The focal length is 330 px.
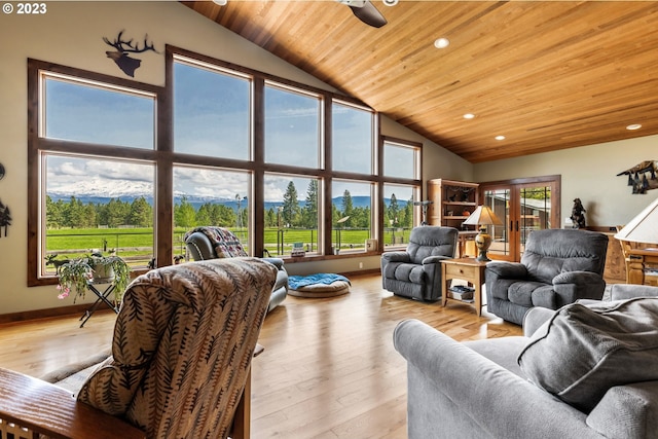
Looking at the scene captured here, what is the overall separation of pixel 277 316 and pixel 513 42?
4482mm

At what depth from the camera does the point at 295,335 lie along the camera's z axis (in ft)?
10.2

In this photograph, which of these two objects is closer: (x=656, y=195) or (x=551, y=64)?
(x=551, y=64)

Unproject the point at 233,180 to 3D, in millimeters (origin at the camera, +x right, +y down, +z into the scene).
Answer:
(-1522, -625, 5242)

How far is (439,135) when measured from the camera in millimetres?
7293

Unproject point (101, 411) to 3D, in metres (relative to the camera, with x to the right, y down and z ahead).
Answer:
(-0.58, 0.49, 0.84)

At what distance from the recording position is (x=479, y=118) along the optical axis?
20.4 feet

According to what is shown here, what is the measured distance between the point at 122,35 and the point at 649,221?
5443 mm

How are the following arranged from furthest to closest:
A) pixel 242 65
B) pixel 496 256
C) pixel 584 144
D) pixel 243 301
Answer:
pixel 496 256 > pixel 584 144 > pixel 242 65 > pixel 243 301

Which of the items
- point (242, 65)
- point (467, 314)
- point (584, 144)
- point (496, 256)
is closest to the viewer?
point (467, 314)

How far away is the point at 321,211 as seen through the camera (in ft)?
20.1

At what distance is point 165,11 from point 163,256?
340cm

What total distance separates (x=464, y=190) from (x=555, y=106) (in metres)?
2.99

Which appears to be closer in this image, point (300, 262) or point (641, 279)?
point (641, 279)

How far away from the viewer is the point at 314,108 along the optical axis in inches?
240

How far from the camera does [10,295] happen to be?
11.8 feet

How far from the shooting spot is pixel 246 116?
533cm

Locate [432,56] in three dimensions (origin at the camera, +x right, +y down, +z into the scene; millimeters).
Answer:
(1484, -2347, 4703)

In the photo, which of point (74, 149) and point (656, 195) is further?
point (656, 195)

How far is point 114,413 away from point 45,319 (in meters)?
3.90

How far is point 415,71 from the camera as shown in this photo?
514 centimetres

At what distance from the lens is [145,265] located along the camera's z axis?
14.6ft

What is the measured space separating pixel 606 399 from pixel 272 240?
509 cm
